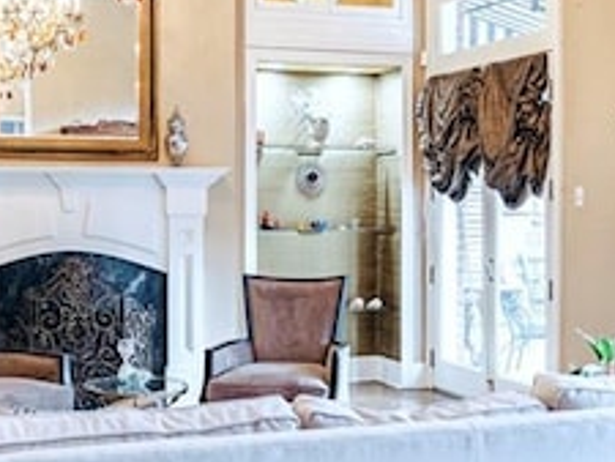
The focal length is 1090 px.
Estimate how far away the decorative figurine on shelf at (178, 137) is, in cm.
719.1
